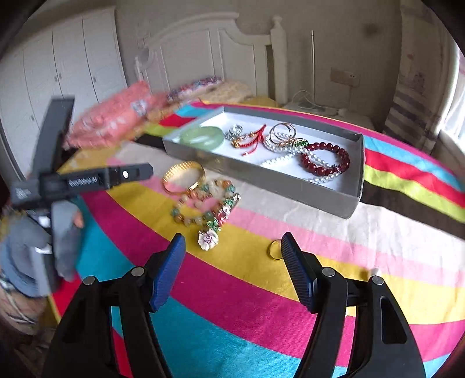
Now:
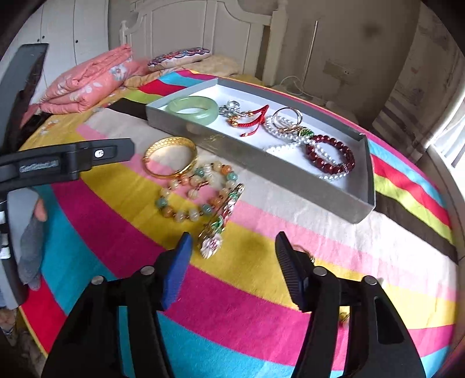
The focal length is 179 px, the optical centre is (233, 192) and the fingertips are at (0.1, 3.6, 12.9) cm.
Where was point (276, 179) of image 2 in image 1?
[271, 187]
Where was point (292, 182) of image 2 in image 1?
[285, 188]
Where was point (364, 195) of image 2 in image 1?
[355, 190]
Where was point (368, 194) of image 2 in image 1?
[358, 188]
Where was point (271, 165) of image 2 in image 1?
[265, 176]
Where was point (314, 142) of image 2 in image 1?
[308, 150]
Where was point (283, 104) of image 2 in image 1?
[280, 120]
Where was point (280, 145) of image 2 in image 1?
[276, 158]
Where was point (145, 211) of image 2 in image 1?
[163, 220]
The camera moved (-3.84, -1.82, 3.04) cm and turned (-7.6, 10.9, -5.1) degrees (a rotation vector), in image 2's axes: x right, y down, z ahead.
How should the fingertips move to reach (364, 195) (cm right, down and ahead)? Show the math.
Same point in image 1: (355, 190)
Lens distortion: too large to triangulate
Depth by eye ~ 15.6 cm
Right of the camera ~ 14.1 cm
Down from the camera ~ 0.3 cm
Offset = (right, down, depth) - fingertips = (14.1, 0.3, 15.6) - (0.1, 3.6, 12.9) = (14.0, -3.3, 2.7) cm
Is that point where the fingertips would close? no
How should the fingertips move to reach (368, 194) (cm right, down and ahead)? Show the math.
Same point in image 1: (358, 188)
Lens distortion: too large to triangulate
Depth by eye ~ 14.8 cm
Right of the camera ~ 14.1 cm
Down from the camera ~ 0.2 cm
Offset = (right, down, depth) - fingertips = (14.1, 0.2, 14.8) - (0.1, 3.6, 12.9) = (14.0, -3.4, 1.9) cm
Is that point where the fingertips would close? no
